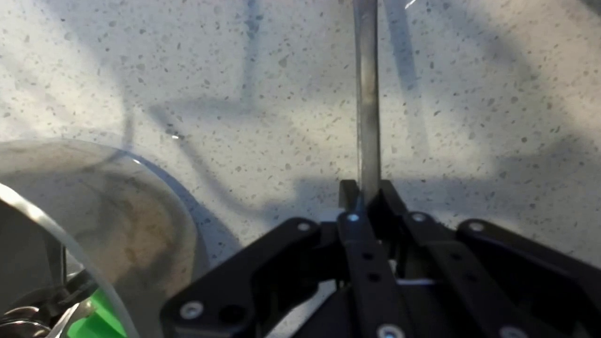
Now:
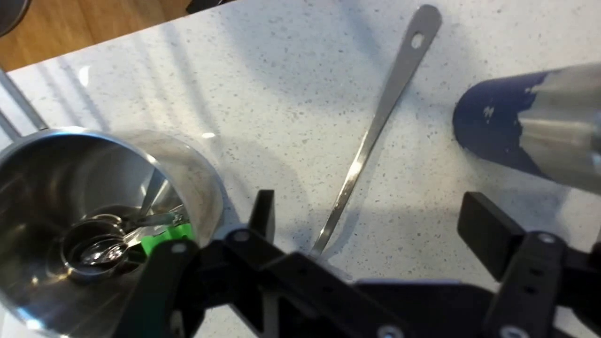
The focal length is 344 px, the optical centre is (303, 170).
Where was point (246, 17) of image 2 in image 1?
out of view
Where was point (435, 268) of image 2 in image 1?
[567, 183]
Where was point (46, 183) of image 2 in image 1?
out of view
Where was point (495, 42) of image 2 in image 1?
out of view
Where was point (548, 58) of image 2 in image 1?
out of view
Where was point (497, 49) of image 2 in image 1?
out of view
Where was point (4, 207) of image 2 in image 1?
out of view
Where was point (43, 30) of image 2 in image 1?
out of view
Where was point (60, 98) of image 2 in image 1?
out of view
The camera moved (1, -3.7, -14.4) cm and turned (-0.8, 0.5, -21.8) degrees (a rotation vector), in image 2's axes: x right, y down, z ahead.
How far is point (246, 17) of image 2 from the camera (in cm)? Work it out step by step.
Match in image 1: out of view, so can't triangulate
Depth by eye ≈ 32.0 cm
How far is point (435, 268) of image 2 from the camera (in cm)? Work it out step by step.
Match in image 1: (567, 183)
Lens distortion: small
Corrected for the turn = (567, 183) rotated by (0.8, -0.5, 21.8) degrees = (539, 274)
Disparity in x = 539 - 435 = 104 px
Pixels from centre = 539 - 303 = 236 px
Depth = (focal length × move right - pixels from centre × move ahead) / disparity = (344 × 1 - 236 × (-14.4)) / 104 = (344 - (-3398.4)) / 104 = 3742.4 / 104 = 36.0 cm
